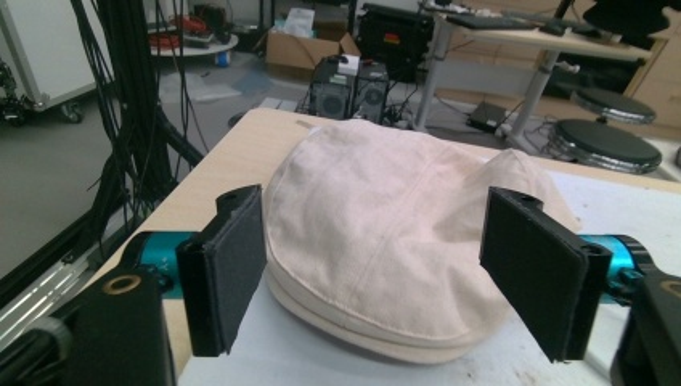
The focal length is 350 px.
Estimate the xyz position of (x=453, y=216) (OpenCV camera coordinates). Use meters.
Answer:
(0.080, 0.017, 0.247)

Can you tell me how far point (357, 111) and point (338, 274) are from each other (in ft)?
5.131

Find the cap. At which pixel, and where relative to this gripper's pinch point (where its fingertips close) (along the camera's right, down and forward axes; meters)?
(386,234), offset (0.016, 0.016, 0.086)

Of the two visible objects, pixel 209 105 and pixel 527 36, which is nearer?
pixel 527 36

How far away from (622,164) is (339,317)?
124.6 cm

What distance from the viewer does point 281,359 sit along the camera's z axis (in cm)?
18.5

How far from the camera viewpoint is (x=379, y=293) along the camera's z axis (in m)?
0.175

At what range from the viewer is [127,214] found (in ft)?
3.600

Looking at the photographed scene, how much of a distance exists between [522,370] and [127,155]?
44.42 inches

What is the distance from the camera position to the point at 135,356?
48 millimetres

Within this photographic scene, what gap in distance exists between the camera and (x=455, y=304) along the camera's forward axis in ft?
0.601

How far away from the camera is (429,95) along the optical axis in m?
1.786

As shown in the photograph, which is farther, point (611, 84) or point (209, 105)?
point (611, 84)

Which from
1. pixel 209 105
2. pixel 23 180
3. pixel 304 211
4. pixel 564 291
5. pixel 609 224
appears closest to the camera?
pixel 564 291

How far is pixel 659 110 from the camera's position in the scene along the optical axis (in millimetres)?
2481

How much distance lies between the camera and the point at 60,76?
1530 millimetres

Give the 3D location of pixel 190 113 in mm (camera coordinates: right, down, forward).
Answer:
(-793, -419, 1833)

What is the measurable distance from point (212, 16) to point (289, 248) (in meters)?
2.983
